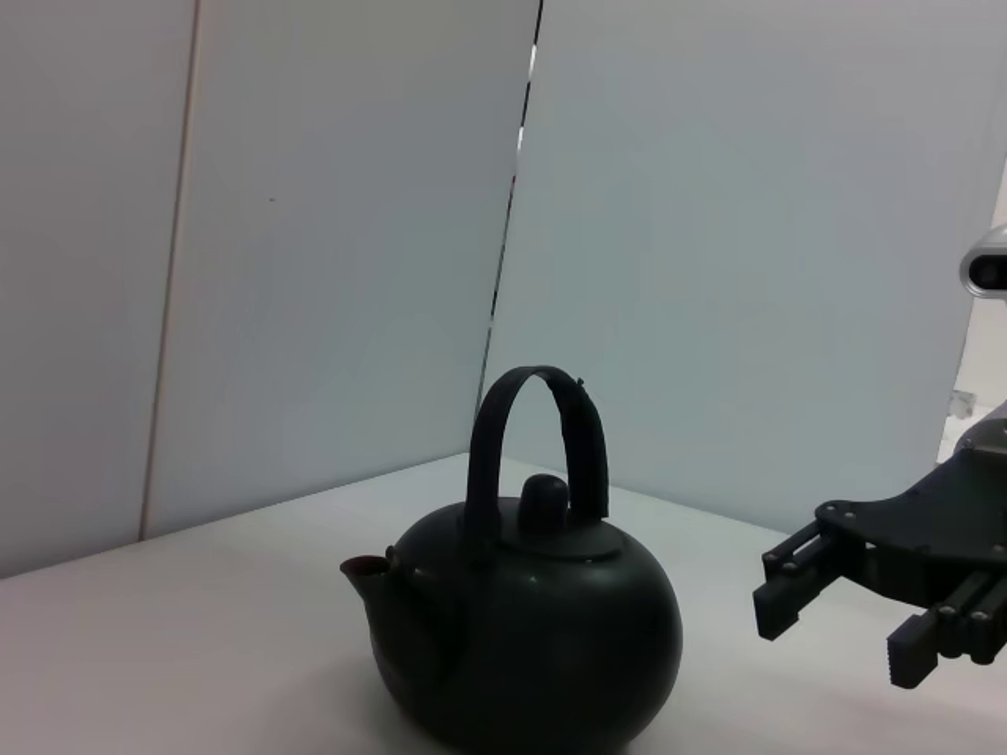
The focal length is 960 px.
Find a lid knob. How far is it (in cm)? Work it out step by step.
Location: (543, 497)
Opposite edges: (540, 536), (547, 475)
Span in the image = √((547 − 540)² + (536 − 475)²) = 61 px
Physical span ≈ 2.6 cm
Distance from the camera = focal length × physical span / span in the image = 960 × 2.6 / 61 = 40.9 cm
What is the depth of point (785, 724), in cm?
46.0
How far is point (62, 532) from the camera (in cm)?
51.9
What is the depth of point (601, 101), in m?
0.857
